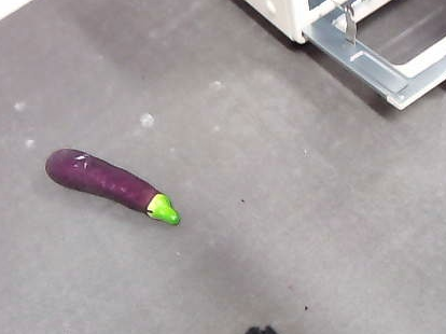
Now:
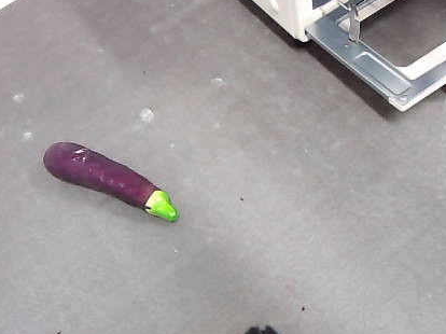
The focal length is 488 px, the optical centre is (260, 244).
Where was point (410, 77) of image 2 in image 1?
[408, 75]
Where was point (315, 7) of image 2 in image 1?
[311, 8]
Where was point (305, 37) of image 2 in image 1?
[302, 38]
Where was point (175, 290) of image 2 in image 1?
[178, 292]
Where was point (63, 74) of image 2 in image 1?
[63, 82]
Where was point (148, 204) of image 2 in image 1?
[149, 208]
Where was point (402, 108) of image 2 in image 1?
[400, 106]
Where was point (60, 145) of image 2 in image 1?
[62, 152]
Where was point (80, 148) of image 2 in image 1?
[81, 154]
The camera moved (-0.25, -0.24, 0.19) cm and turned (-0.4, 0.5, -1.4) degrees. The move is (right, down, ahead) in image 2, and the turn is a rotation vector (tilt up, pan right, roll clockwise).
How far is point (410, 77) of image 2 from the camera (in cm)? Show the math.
Same point in image 1: (408, 75)
Lens distortion: small
Without the rotation = (408, 75) rotated by (0.4, -0.5, 1.4) degrees = (408, 75)
Shift in x = 408 - 410 = -2 px, too small to triangulate
Depth: about 47.2 cm
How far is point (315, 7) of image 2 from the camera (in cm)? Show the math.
Same point in image 1: (311, 8)
Lens distortion: small
Without the rotation = (311, 8) rotated by (0.4, -0.5, 1.4) degrees = (313, 5)
Shift in x = 313 - 315 = -2 px, too small to triangulate
Depth: about 52.9 cm
